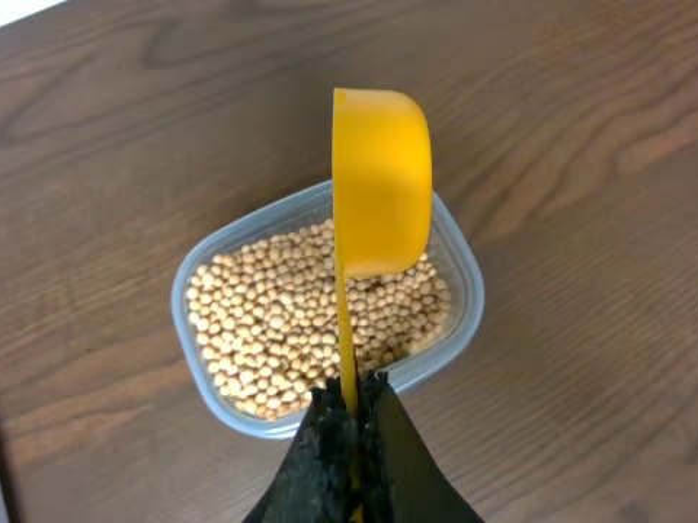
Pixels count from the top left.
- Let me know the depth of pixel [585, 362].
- 31.0 centimetres
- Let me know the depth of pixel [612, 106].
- 36.4 centimetres
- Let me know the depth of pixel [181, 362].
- 31.4 centimetres
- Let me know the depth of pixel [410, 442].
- 7.1 centimetres
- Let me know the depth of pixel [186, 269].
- 25.3 centimetres
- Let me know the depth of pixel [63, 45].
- 38.7 centimetres
